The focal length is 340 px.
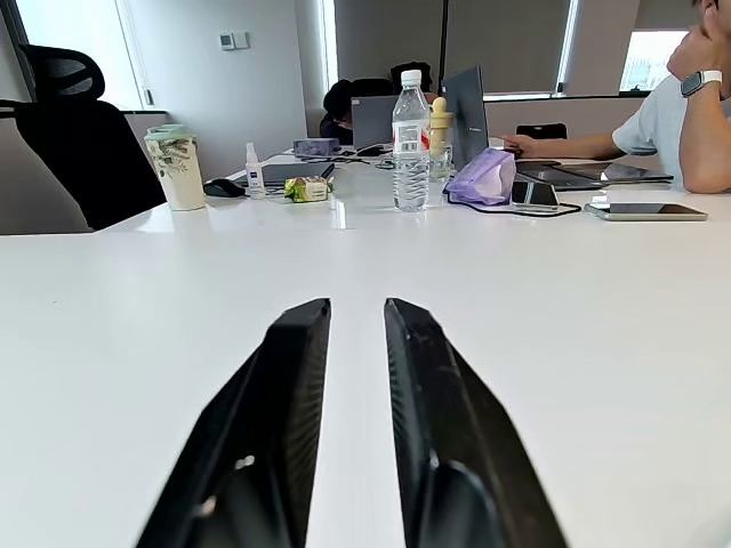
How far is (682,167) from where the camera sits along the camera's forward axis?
0.701m

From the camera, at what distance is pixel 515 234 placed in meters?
0.503

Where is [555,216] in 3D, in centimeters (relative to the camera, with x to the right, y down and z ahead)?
(30.9, -12.6, 57.0)

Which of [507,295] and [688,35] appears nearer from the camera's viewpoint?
[507,295]

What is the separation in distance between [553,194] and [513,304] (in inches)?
15.88

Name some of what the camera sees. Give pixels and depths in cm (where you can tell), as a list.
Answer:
- water bottle (410,142)
- cup (175,166): 65.6 cm

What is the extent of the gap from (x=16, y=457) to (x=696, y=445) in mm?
379

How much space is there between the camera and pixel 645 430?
0.636 ft

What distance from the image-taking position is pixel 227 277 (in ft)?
1.332

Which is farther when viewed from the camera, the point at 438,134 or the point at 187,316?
the point at 438,134

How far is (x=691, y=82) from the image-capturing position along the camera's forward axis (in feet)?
2.197

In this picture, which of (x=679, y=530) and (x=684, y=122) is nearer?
(x=679, y=530)

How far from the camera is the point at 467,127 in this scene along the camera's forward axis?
0.826 metres

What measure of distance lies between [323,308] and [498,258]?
378mm

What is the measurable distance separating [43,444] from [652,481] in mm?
334

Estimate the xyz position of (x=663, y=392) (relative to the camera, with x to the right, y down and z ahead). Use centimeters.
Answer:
(18.7, 6.3, 21.9)

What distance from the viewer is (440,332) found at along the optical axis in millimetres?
74

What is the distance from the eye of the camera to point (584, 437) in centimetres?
19.2
